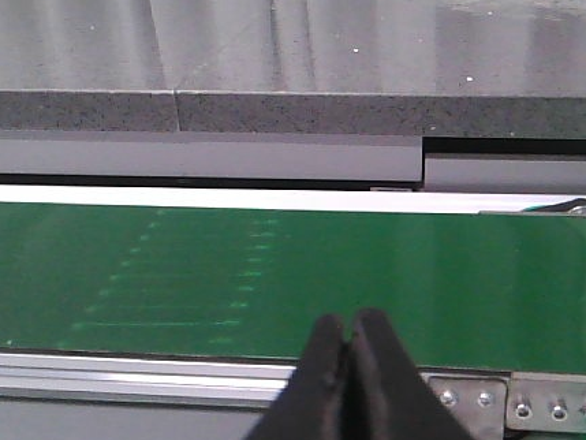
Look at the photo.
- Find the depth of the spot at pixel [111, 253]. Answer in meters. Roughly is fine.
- 0.41 m
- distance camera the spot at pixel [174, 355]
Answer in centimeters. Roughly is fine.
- 32 cm
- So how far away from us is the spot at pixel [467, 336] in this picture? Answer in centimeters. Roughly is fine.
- 32 cm
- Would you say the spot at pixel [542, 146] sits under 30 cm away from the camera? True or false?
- false
